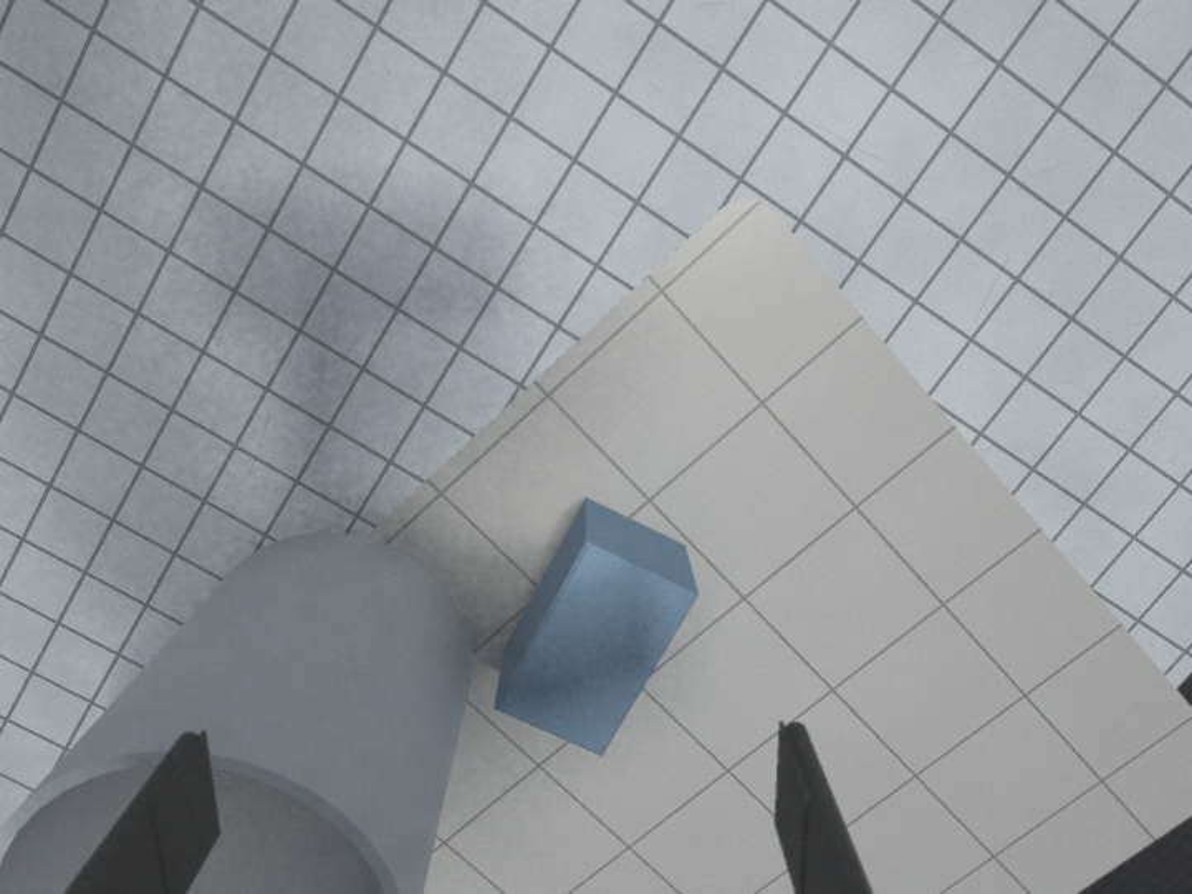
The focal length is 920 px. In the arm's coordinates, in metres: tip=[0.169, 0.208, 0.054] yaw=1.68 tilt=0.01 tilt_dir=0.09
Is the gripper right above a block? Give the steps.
Block: pixel (595, 628)
Where the gripper would land: (538, 495)
Error right in the picture ~ 0.016 m
Error up in the picture ~ -0.025 m
Picture right, in the arm's axes = (cos(yaw), sin(yaw)) = (cos(1.68), sin(1.68)) = (-0.109, 0.994)
Picture up, in the arm's axes = (-sin(yaw), cos(yaw)) = (-0.994, -0.109)
Move = error right * picture right + error up * picture up = 0.016 * (-0.109, 0.994) + (-0.025) * (-0.994, -0.109) = (0.023, 0.019) m
Target = tip + move = (0.169, 0.208) + (0.023, 0.019) = (0.192, 0.227) m
Length of the move = sqrt(0.023**2 + 0.019**2) = 0.030 m
Lined up (within 0.02 m)? 0.030 >= 0.02, so no
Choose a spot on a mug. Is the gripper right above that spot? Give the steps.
Mug: pixel (290, 707)
Where the gripper would land: (538, 495)
Error right in the picture ~ -0.049 m
Error up in the picture ~ -0.014 m
Picture right, in the arm's axes = (cos(yaw), sin(yaw)) = (cos(1.68), sin(1.68)) = (-0.109, 0.994)
Picture up, in the arm's axes = (-sin(yaw), cos(yaw)) = (-0.994, -0.109)
Move = error right * picture right + error up * picture up = -0.049 * (-0.109, 0.994) + (-0.014) * (-0.994, -0.109) = (0.019, -0.047) m
Target = tip + move = (0.169, 0.208) + (0.019, -0.047) = (0.188, 0.161) m
Length of the move = sqrt(0.019**2 + (-0.047)**2) = 0.051 m
Lined up (within 0.02 m)? 0.051 >= 0.02, so no
